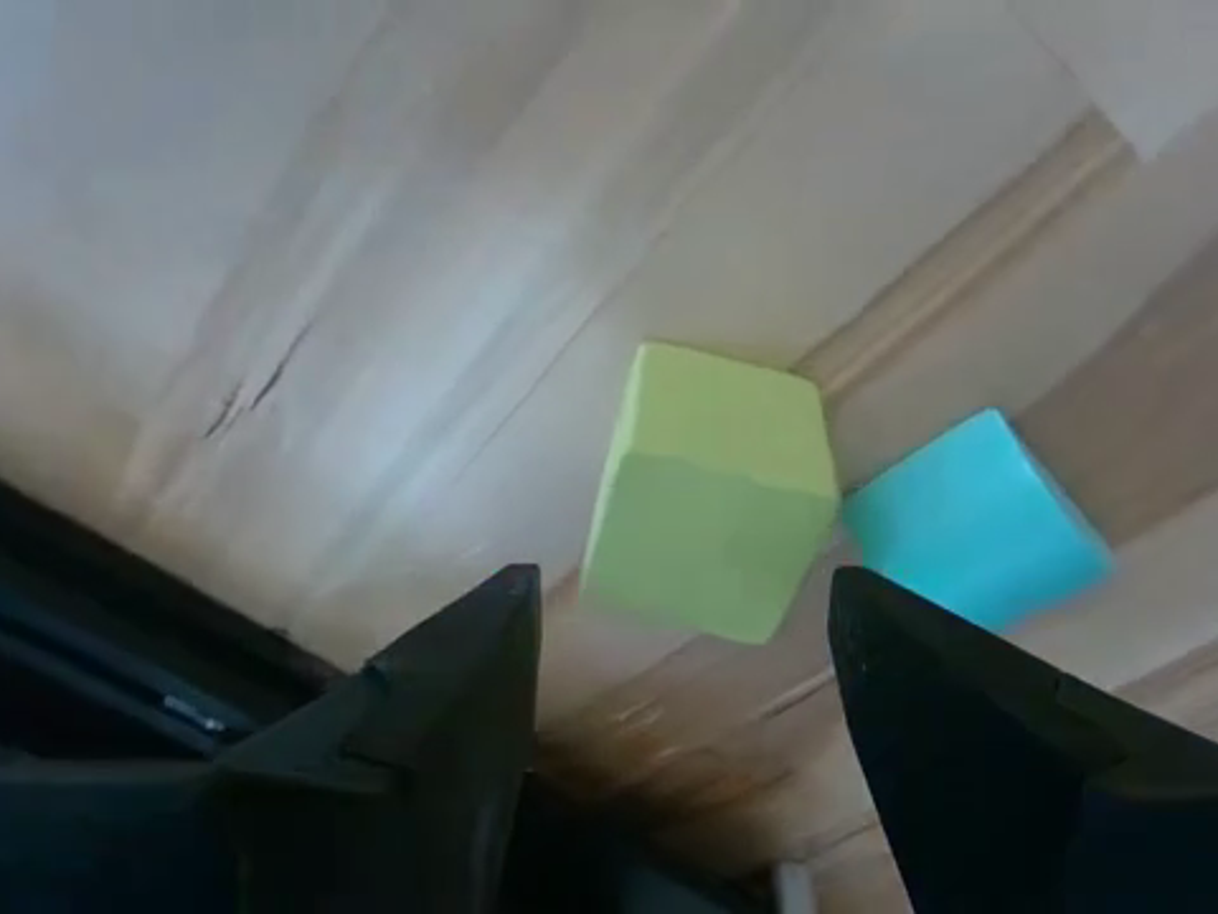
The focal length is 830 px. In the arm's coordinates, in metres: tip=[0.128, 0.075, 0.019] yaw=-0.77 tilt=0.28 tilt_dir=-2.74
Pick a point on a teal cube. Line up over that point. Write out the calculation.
Teal cube: pixel (980, 516)
Where the gripper would land: (701, 589)
Offset right in the picture ≈ 0.041 m
Offset up in the picture ≈ 0.001 m
Picture right, in the arm's axes = (cos(yaw), sin(yaw)) = (cos(-0.77), sin(-0.77)) = (0.718, -0.696)
Picture up, in the arm's axes = (-sin(yaw), cos(yaw)) = (0.696, 0.718)
Move = offset right · picture right + offset up · picture up = 0.041 · (0.718, -0.696) + 0.001 · (0.696, 0.718) = (0.030, -0.028) m
Target = tip + move = (0.128, 0.075) + (0.030, -0.028) = (0.158, 0.047) m
Distance to move = √(0.030² + (-0.028)²) = 0.041 m
Lined up before the move (within 0.02 m)? 0.041 ≥ 0.02, so no
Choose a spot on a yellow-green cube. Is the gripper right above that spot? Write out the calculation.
Yellow-green cube: pixel (709, 493)
Where the gripper would land: (701, 589)
Offset right in the picture ≈ 0.000 m
Offset up in the picture ≈ 0.016 m
Picture right, in the arm's axes = (cos(yaw), sin(yaw)) = (cos(-0.77), sin(-0.77)) = (0.718, -0.696)
Picture up, in the arm's axes = (-sin(yaw), cos(yaw)) = (0.696, 0.718)
Move = offset right · picture right + offset up · picture up = 0.000 · (0.718, -0.696) + 0.016 · (0.696, 0.718) = (0.011, 0.011) m
Target = tip + move = (0.128, 0.075) + (0.011, 0.011) = (0.139, 0.086) m
Distance to move = √(0.011² + 0.011²) = 0.016 m
Lined up (within 0.02 m)? 0.016 < 0.02, so yes
